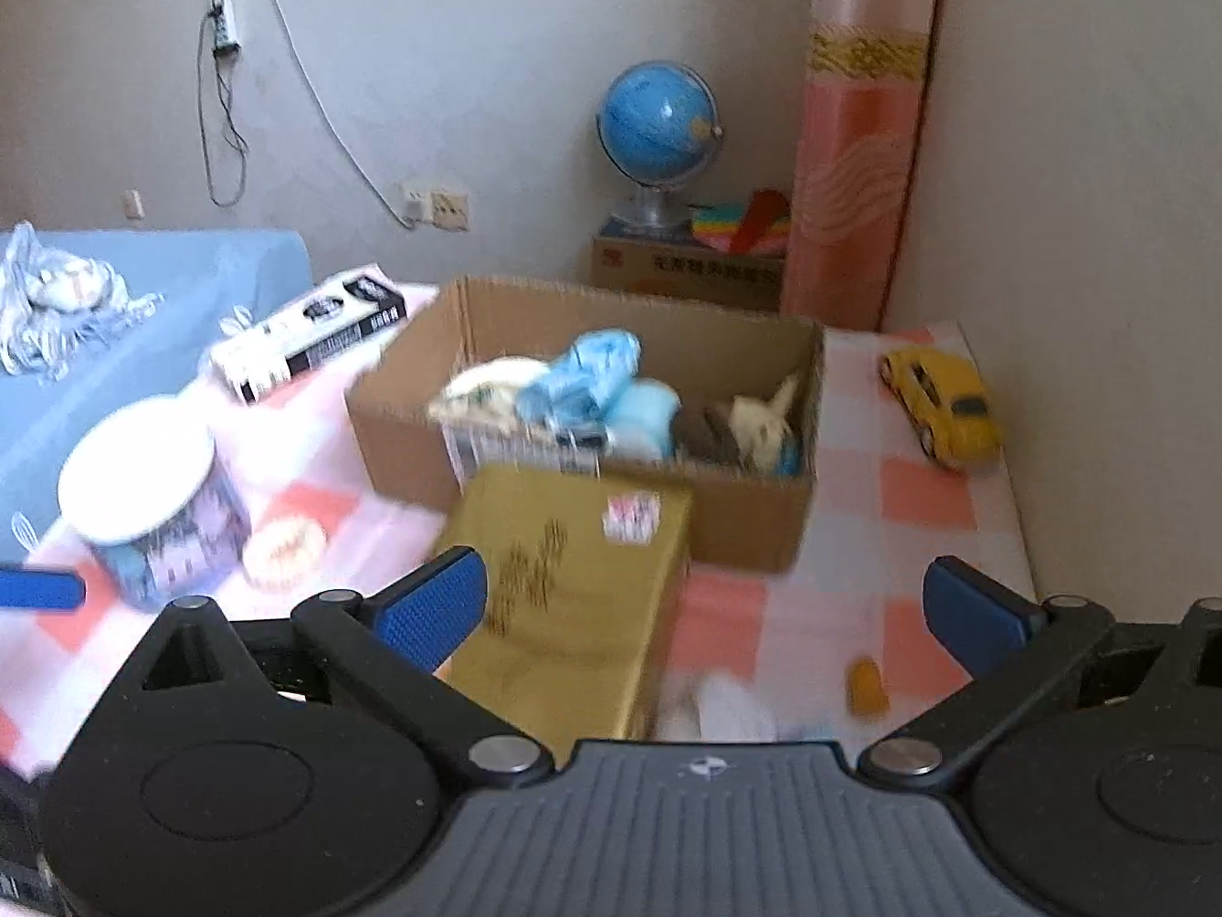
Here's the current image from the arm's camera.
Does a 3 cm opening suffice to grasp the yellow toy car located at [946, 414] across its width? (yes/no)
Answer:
No
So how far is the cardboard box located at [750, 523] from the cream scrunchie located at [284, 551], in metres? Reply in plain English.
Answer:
In the real scene, the cardboard box located at [750, 523] and the cream scrunchie located at [284, 551] are separated by 0.235 m, point to point.
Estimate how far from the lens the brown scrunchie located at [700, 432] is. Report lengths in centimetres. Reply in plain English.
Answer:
The brown scrunchie located at [700, 432] has a depth from the camera of 34.1 cm.
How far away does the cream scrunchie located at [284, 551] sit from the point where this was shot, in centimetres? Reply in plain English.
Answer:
In this image, the depth of the cream scrunchie located at [284, 551] is roughly 29.3 cm.
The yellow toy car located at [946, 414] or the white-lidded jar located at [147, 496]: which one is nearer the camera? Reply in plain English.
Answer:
Looking at the yellow toy car located at [946, 414] and the white-lidded jar located at [147, 496], what sits nearer the lens is the white-lidded jar.
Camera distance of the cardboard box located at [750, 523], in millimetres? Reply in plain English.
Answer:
Along the camera's viewing axis, the cardboard box located at [750, 523] is 296 mm out.
